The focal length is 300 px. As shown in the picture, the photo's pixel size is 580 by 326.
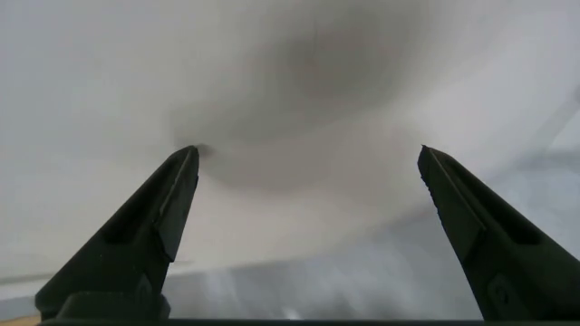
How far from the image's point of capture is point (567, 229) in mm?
504

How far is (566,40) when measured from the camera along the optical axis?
0.221 meters

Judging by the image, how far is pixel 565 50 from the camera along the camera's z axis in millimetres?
231
